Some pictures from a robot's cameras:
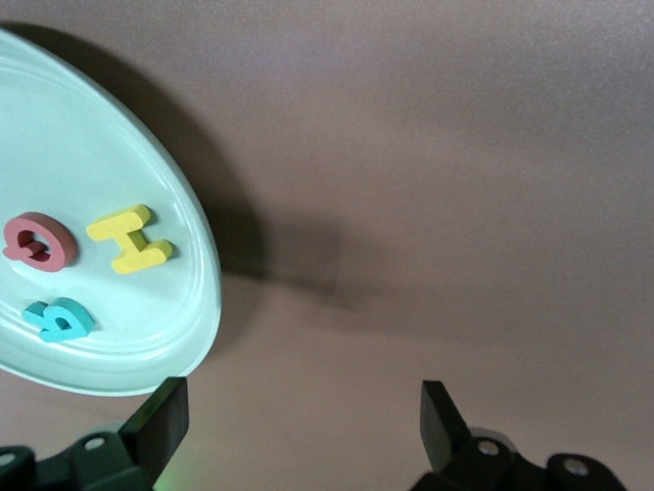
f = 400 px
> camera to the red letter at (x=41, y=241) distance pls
roughly 207 mm
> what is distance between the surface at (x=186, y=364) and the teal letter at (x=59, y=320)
roughly 87 mm
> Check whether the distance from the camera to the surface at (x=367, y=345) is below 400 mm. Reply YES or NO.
YES
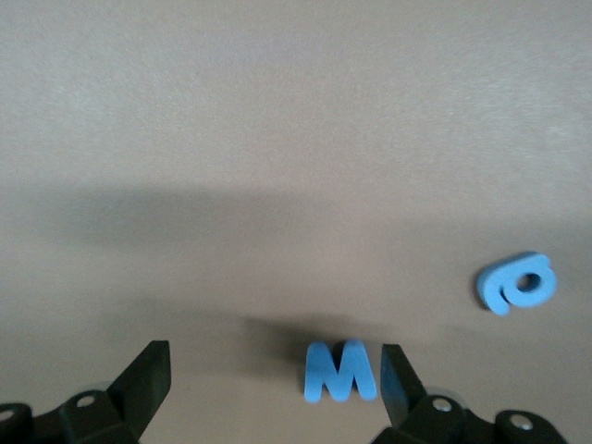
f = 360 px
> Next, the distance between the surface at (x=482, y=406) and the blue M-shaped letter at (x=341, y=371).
roughly 78 mm
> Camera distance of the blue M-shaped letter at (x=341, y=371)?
roughly 186 mm
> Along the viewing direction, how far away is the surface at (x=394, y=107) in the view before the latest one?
roughly 155 mm
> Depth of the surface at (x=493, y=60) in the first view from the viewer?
roughly 142 mm
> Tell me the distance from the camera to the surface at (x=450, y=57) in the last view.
roughly 163 mm
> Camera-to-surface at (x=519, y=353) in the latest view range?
roughly 183 mm
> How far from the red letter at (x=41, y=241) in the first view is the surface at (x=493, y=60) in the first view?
roughly 230 mm
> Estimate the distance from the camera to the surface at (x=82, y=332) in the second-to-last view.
roughly 231 mm
